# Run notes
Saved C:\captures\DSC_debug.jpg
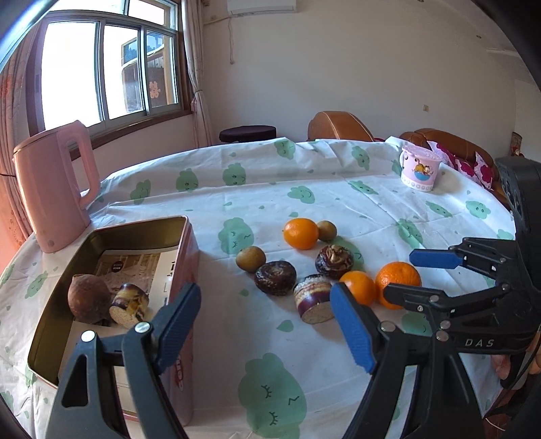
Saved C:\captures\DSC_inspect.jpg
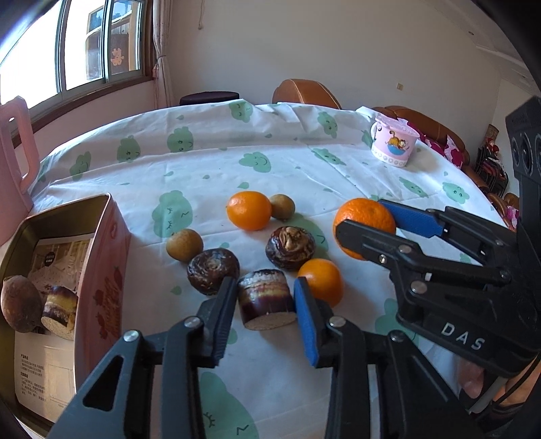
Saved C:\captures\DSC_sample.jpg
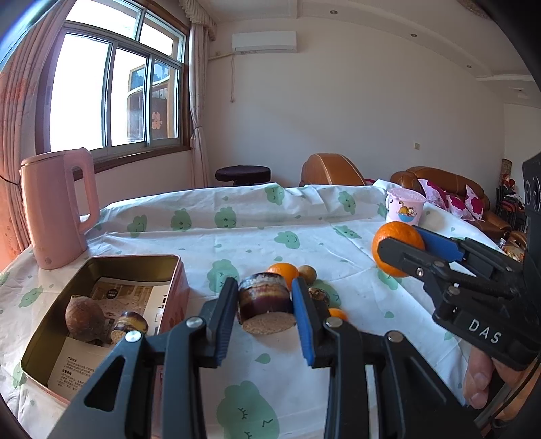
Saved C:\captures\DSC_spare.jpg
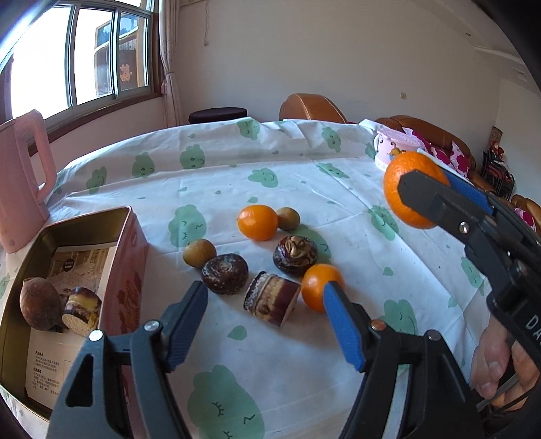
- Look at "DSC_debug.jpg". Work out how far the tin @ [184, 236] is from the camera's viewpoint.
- 18.5 cm.
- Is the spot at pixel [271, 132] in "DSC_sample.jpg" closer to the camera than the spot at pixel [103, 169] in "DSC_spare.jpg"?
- No.
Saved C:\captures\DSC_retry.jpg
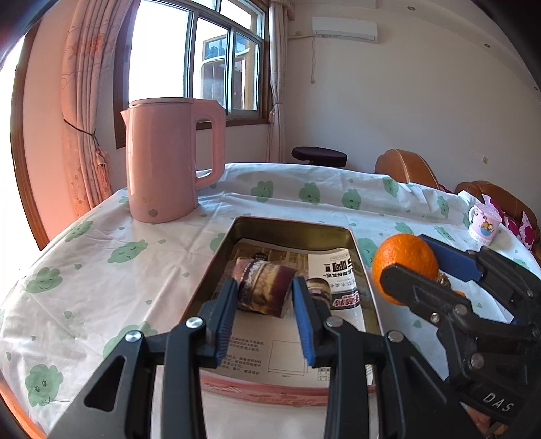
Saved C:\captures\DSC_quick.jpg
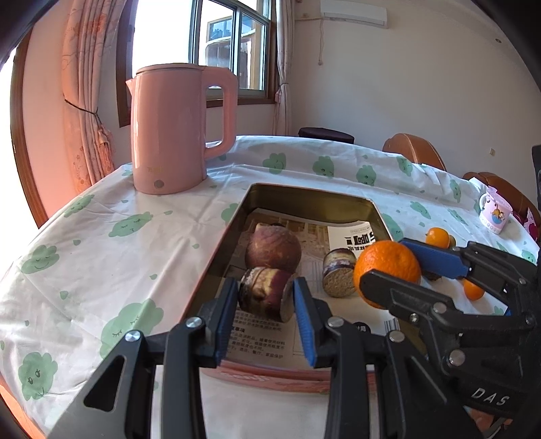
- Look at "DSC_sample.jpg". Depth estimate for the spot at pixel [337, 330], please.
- 7.2 cm.
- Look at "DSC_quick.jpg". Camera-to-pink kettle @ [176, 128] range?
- 26.8 cm.
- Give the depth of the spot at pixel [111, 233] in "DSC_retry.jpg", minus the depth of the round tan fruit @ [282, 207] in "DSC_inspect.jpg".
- 8.9 cm.
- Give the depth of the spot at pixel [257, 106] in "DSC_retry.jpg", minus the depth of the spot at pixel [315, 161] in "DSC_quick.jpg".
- 160.0 cm.
